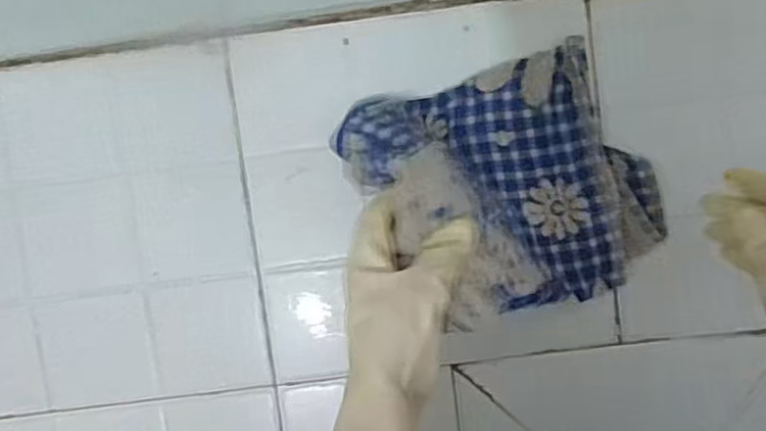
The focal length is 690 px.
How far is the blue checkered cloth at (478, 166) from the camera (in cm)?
50.6
